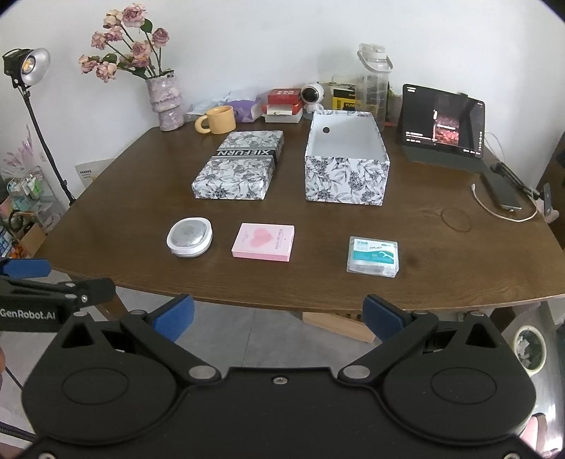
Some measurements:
Which way does the cream mug need to move relative to the camera to reach the small pink palette box at [257, 241], farther or closer? Answer: closer
With respect to the picture, does the cream mug head down or up to reach the small pink palette box at [257, 241]? Answer: down
